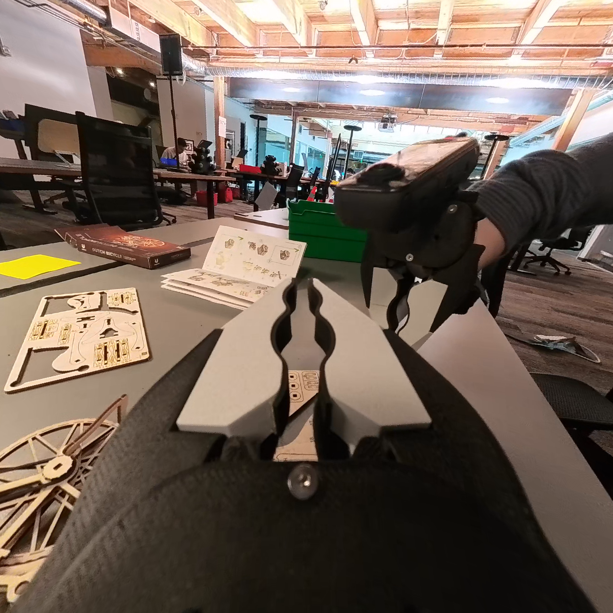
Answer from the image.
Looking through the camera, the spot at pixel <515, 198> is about 0.20 metres away.
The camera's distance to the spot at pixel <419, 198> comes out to 0.13 metres.
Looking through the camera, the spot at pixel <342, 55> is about 4.84 metres away.
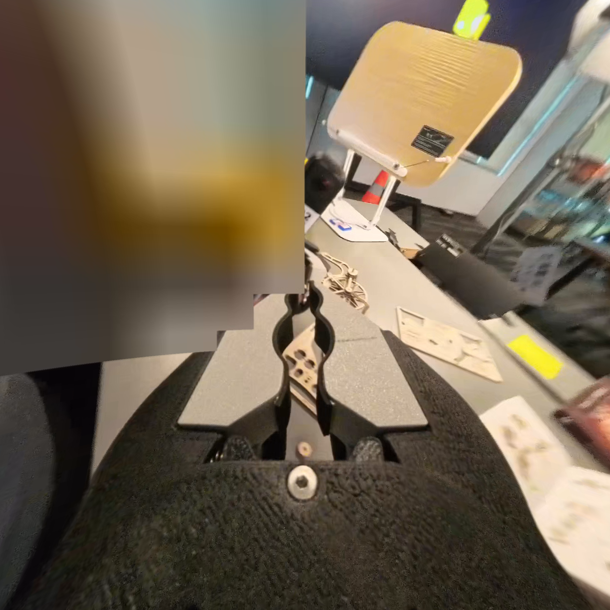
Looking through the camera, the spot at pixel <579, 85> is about 3.49 metres away.
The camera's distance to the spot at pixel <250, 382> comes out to 0.08 metres.
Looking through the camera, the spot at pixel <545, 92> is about 3.43 metres away.
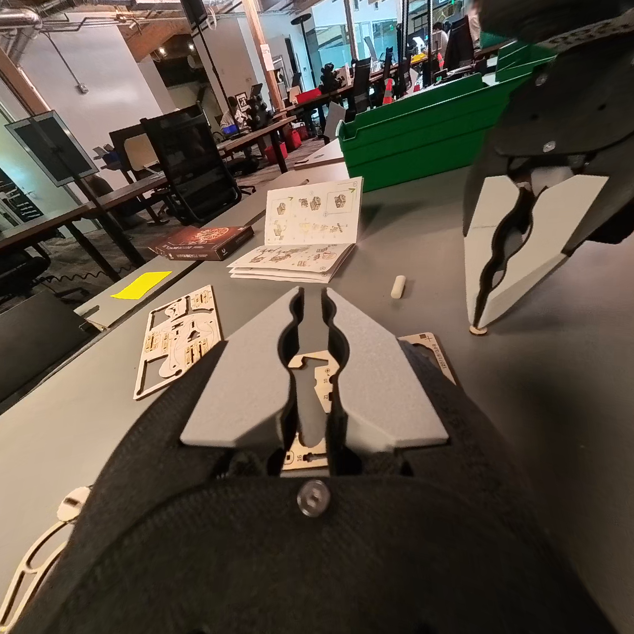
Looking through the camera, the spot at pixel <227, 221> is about 0.61 metres away.
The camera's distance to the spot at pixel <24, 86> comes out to 3.21 metres.
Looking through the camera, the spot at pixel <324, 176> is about 0.67 metres away.
